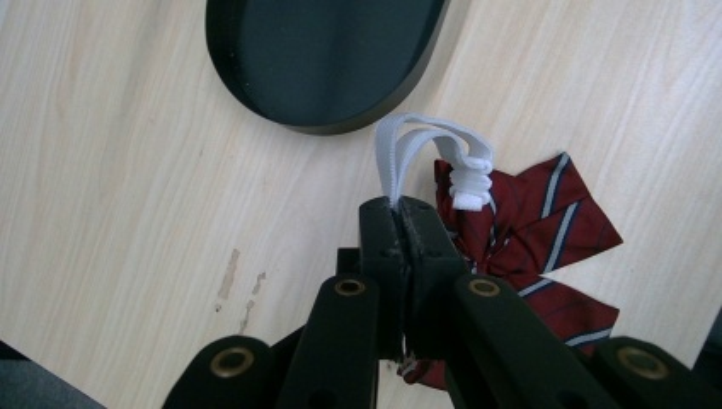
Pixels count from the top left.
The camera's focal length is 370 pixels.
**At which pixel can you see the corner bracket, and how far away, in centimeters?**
I can't see the corner bracket here.

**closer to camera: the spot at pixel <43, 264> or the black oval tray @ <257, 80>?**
The black oval tray @ <257, 80>.

